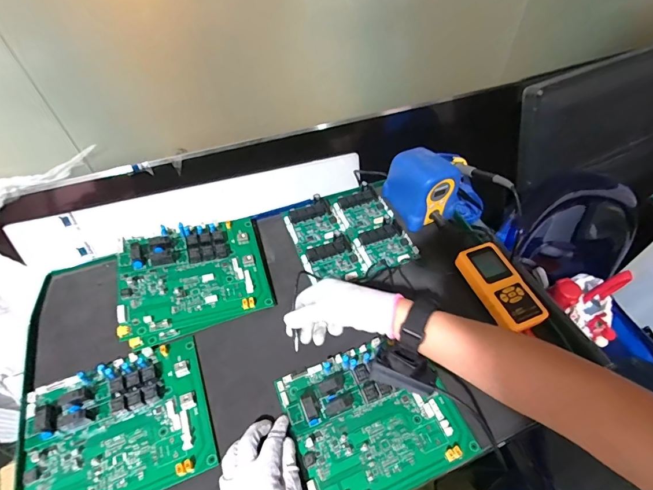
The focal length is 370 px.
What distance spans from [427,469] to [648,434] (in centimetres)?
24.1

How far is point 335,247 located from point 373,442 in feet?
0.95

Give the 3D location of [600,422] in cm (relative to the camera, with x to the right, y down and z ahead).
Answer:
(20.1, 13.0, 26.2)

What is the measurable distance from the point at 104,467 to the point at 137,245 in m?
0.28

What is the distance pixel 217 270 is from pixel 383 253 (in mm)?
265

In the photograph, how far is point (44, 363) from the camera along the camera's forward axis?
0.50 metres

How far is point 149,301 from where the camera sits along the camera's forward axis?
51.9 cm

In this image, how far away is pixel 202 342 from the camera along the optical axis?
20.07 inches

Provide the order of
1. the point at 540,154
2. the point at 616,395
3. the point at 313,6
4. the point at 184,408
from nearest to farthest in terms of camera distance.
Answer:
the point at 616,395 → the point at 184,408 → the point at 540,154 → the point at 313,6

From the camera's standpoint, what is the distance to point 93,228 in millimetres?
878

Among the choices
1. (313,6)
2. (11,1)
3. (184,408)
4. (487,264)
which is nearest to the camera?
(184,408)

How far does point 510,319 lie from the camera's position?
50.9 centimetres

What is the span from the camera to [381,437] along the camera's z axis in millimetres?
437

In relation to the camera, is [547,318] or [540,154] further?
[540,154]

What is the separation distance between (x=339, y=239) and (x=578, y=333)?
0.40 m

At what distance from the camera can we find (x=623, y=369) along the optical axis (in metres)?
0.84

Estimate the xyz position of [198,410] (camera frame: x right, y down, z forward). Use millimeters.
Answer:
(-158, 205, 456)

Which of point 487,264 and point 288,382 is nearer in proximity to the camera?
point 288,382

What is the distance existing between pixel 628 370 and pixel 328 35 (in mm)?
1747

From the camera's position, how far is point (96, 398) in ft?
1.51

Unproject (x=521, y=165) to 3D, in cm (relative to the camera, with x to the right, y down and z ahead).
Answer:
(54.4, -22.0, 102.4)

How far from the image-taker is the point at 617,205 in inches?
32.08

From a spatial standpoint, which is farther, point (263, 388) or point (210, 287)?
point (210, 287)
